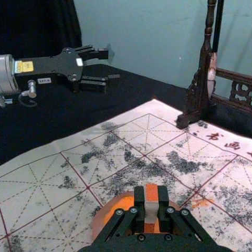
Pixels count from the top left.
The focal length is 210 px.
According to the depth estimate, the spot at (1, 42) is 77.3 centimetres from the camera.
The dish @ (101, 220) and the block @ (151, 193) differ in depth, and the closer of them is the block.
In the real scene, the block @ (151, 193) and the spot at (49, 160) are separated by 23.5 centimetres, point to point.
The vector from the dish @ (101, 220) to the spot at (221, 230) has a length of 12.6 centimetres.
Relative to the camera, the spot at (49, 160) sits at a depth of 33.5 centimetres.
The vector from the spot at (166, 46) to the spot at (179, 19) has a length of 7.6 centimetres.
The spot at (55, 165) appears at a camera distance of 32.3 centimetres.
